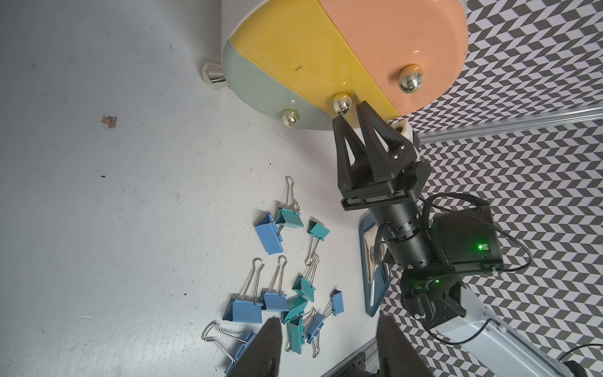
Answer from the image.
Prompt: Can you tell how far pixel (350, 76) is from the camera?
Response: 7.8in

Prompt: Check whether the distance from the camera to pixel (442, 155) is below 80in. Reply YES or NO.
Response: YES

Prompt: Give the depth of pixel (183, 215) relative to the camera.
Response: 9.1in

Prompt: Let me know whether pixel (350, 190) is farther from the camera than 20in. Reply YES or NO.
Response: NO

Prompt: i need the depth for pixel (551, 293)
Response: 24.3in

